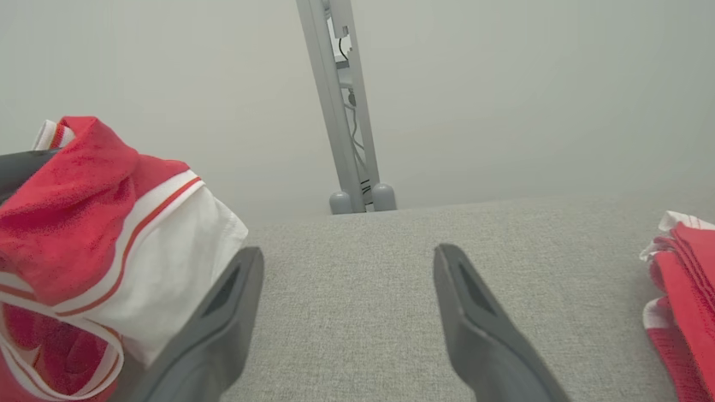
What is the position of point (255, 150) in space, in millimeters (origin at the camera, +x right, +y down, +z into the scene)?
(-175, -86, 717)

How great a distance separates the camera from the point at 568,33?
22.98 inches

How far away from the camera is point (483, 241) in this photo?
0.351 m

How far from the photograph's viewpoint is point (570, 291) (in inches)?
11.07

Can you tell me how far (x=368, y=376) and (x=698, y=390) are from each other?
0.517 feet

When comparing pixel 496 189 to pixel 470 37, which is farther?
pixel 496 189

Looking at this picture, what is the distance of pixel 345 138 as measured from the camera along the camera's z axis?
698mm

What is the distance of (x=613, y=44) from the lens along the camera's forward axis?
583mm

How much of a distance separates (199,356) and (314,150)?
2.119 ft

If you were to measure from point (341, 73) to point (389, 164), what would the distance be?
17.4cm

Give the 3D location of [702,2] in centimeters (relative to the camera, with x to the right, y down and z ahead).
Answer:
(45.0, -25.8, 54.3)

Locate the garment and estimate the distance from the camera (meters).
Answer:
[79,240], 0.180 meters

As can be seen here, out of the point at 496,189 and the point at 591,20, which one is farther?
the point at 496,189

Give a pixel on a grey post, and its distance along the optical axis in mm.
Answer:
(326, 43), 625 mm

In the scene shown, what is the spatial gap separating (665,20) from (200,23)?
0.651 m

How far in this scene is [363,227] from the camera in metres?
0.407

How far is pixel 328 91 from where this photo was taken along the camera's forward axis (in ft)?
2.167

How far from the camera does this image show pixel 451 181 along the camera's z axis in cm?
72.4

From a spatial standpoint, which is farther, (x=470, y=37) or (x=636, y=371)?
(x=470, y=37)
